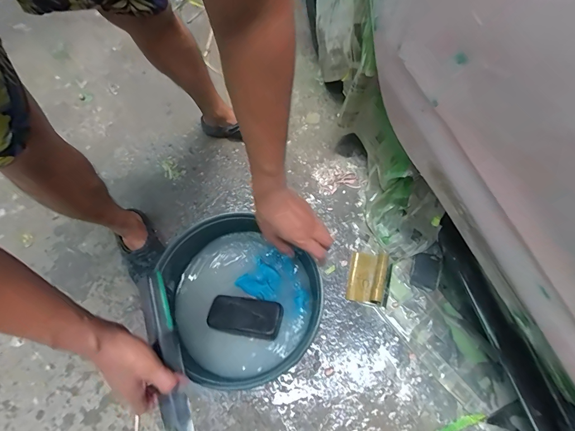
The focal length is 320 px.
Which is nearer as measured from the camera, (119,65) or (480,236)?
(480,236)

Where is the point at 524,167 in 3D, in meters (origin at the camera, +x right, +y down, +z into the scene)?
(0.313, -0.063, 0.425)

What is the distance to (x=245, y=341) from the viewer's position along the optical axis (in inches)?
23.45

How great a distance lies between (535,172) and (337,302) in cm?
57.5

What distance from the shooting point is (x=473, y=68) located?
44.7 centimetres

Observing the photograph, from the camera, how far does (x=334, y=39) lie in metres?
0.972

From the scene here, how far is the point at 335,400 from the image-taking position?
782mm

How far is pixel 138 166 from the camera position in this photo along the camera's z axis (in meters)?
1.037

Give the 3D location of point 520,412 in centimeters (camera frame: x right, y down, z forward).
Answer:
(55.8, 47.1, 76.9)

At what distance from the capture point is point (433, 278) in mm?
895

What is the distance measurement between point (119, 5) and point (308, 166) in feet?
2.081

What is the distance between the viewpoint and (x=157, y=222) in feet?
3.130

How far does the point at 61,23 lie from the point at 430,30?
4.414ft

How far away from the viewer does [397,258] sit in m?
0.914

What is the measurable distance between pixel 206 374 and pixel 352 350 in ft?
1.329

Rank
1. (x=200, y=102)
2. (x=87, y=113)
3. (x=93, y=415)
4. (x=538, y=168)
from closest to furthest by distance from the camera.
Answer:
(x=538, y=168) < (x=93, y=415) < (x=200, y=102) < (x=87, y=113)

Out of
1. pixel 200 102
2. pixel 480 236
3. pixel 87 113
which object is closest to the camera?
pixel 480 236

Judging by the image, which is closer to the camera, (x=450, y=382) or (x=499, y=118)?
(x=499, y=118)

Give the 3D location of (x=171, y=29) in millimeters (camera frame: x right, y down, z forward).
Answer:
(-256, -411, 711)

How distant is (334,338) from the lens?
2.745 ft

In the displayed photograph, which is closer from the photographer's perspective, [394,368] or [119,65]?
[394,368]

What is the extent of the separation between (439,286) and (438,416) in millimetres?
318

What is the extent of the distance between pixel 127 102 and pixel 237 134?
415 mm
